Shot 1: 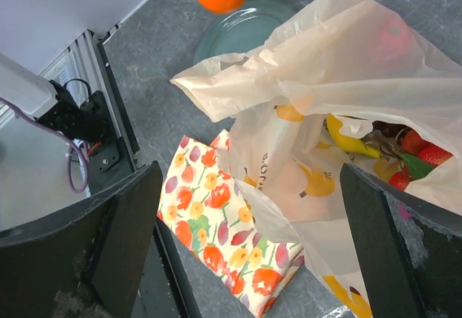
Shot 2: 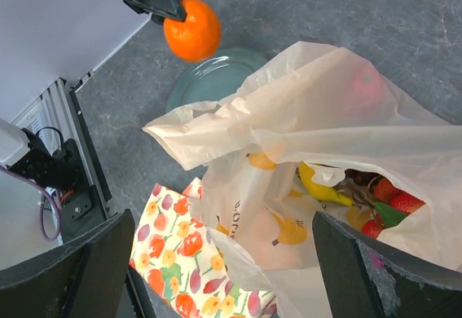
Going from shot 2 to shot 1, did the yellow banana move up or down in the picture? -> up
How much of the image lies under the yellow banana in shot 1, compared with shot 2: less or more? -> more
